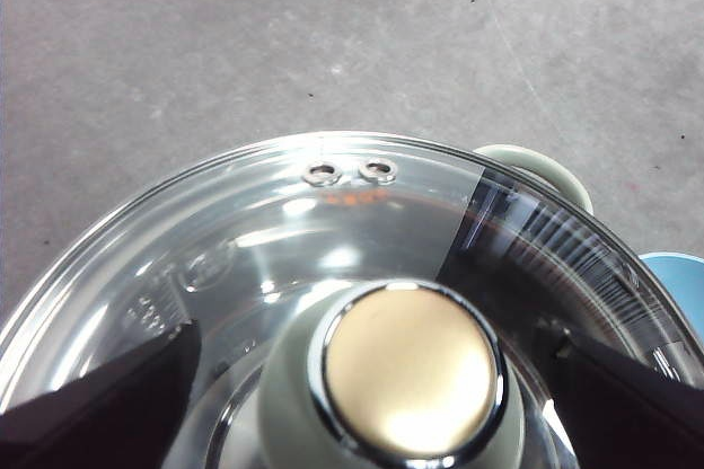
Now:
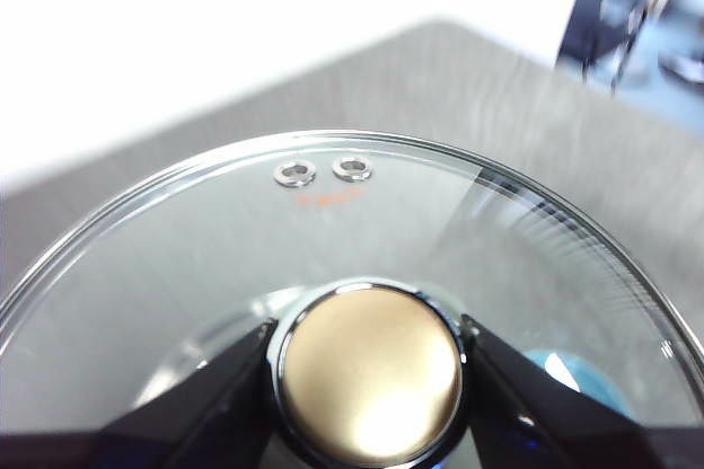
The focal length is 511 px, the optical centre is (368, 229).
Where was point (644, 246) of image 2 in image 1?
out of view
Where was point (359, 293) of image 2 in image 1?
moved
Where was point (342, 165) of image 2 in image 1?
moved
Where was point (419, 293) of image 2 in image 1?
moved
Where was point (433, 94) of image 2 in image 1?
out of view
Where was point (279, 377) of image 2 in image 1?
moved
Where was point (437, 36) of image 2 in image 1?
out of view
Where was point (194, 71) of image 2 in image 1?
out of view
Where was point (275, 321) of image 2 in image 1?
moved
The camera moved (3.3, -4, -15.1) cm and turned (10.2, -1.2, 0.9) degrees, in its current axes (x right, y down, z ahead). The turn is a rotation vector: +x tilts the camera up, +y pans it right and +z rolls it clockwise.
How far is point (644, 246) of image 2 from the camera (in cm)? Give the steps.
In image 1: out of view, so can't triangulate
Depth by eye ≈ 62.7 cm
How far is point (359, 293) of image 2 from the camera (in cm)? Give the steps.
In image 1: it moved, so can't triangulate
Depth by eye ≈ 11.0 cm
